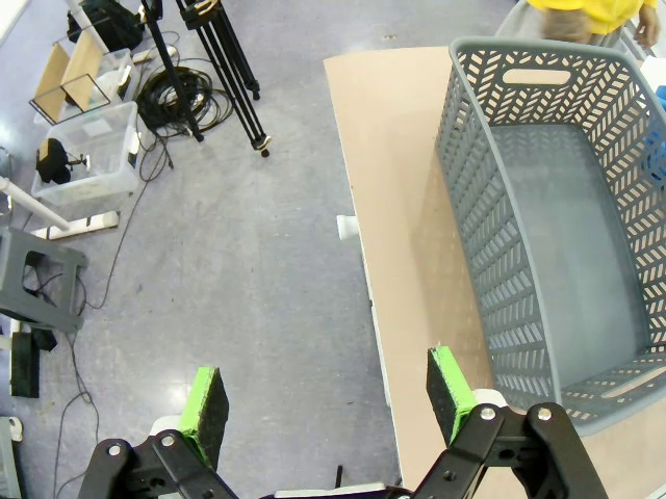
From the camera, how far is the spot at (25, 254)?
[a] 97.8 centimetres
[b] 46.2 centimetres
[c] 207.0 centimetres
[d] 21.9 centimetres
[a] 97.8 centimetres
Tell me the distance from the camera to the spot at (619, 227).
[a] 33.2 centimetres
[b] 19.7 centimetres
[a] 33.2 centimetres
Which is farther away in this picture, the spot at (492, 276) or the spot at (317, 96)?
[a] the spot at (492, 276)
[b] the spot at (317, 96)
[b] the spot at (317, 96)
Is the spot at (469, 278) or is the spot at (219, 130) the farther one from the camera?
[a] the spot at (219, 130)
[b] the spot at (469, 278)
[a] the spot at (219, 130)
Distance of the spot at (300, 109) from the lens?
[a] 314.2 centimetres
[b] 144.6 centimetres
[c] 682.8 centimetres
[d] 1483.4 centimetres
[b] 144.6 centimetres
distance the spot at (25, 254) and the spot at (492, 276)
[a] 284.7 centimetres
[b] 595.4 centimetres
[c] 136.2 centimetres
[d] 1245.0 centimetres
[c] 136.2 centimetres
